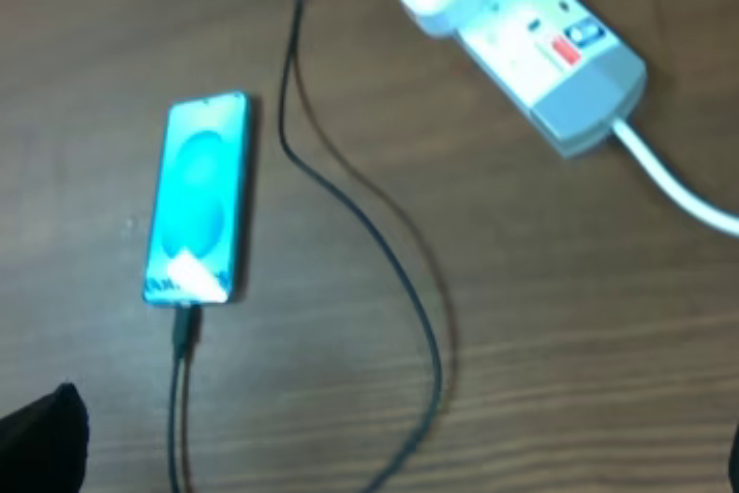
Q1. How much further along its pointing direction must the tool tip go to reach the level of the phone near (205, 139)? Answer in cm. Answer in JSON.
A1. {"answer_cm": 36.1}

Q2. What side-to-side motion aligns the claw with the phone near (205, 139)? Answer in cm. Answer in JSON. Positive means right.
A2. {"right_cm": -14.3}

